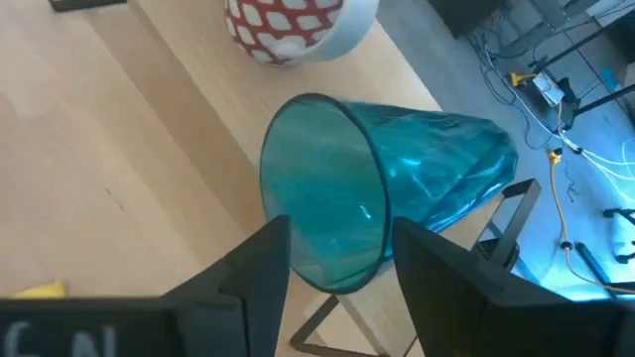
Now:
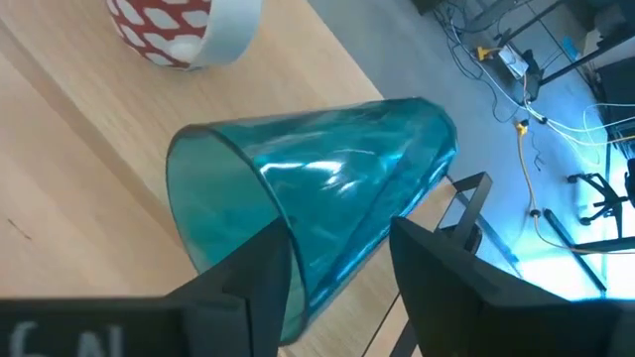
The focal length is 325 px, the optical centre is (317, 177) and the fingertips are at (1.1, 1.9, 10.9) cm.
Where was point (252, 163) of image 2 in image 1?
[372, 140]
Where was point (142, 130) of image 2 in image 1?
[246, 113]
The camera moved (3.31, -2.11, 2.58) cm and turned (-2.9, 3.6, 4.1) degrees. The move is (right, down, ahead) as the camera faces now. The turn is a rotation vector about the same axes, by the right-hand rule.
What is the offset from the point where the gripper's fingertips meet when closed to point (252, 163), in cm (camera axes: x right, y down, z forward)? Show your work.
Match in image 1: (372, 140)
Lens distortion: small
Corrected for the turn = (372, 140) rotated by (2.9, -3.6, -4.1) degrees = (348, 120)
Parallax in x = 348 - 252 = 96 px
Pixels from centre = 348 - 317 = 31 px
Depth = (focal length * move right - pixels from centre * move ahead) / parallax = (325 * 3.31 - 31 * 2.58) / 96 = (1075.75 - 79.98) / 96 = 995.77 / 96 = 10.4 cm
Right of the camera = (x - centre x) * depth / focal length = (252 - 317) * 10.4 / 325 = -2.1 cm
Down from the camera = (y - centre y) * depth / focal length = (163 - 177) * 10.4 / 325 = -0.4 cm
Offset = (right, down, depth) - fingertips = (-2.1, -0.4, 10.4) - (1.1, 1.9, 10.9) = (-3.2, -2.3, -0.5) cm
Would closing now pinch that exact spot? no
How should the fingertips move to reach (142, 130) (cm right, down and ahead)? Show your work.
Match in image 1: (246, 113)
Lens distortion: small
Corrected for the turn = (246, 113) rotated by (2.9, -3.6, -4.1) degrees = (218, 101)
Parallax in x = 218 - 142 = 76 px
Pixels from centre = 218 - 317 = -99 px
Depth = (focal length * move right - pixels from centre * move ahead) / parallax = (325 * 3.31 - (-99) * 2.58) / 76 = (1075.75 - (-255.42)) / 76 = 1331.17 / 76 = 17.5 cm
Right of the camera = (x - centre x) * depth / focal length = (142 - 317) * 17.5 / 325 = -9.4 cm
Down from the camera = (y - centre y) * depth / focal length = (130 - 177) * 17.5 / 325 = -2.5 cm
Offset = (right, down, depth) - fingertips = (-9.4, -2.5, 17.5) - (1.1, 1.9, 10.9) = (-10.5, -4.4, 6.6) cm
Would closing now pinch that exact spot? no
